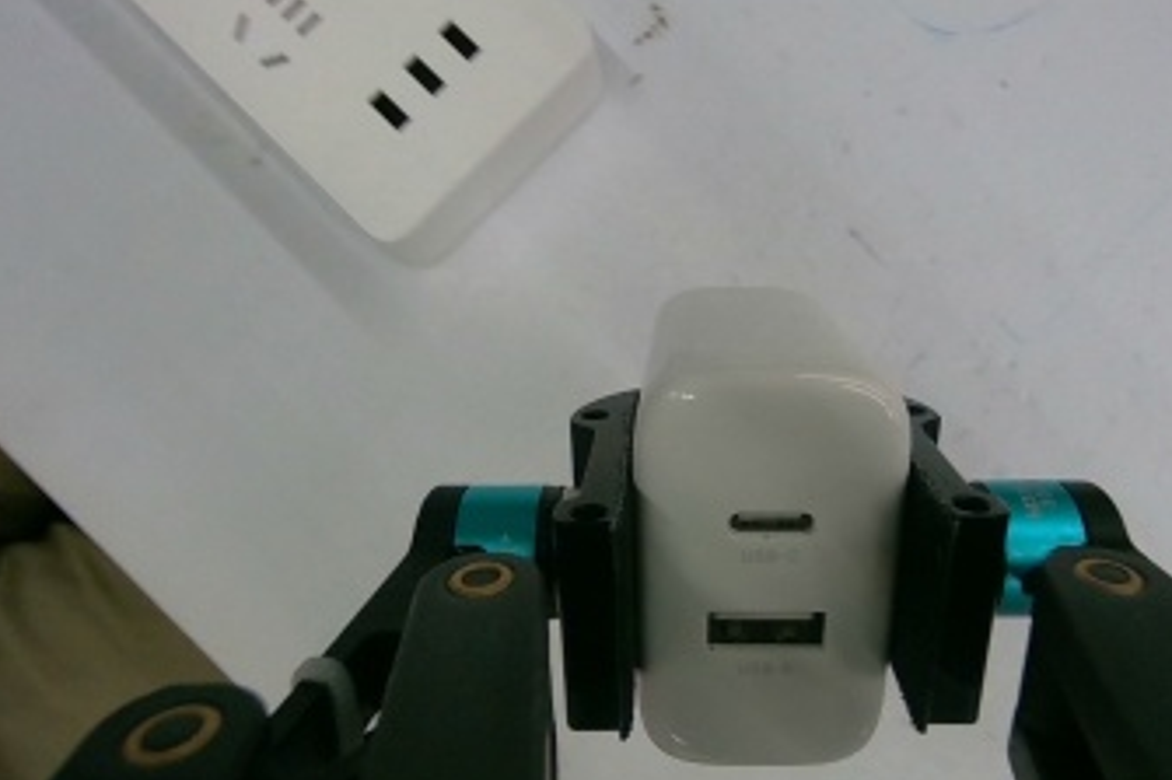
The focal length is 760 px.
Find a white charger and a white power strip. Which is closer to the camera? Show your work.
White charger: pixel (774, 421), depth ≈ 8.1 cm
White power strip: pixel (414, 89), depth ≈ 21.3 cm
Compare the depths: 8.1 < 21.3
Closer: white charger
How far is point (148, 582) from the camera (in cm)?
23.6
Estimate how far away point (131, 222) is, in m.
0.241
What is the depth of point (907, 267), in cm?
23.9
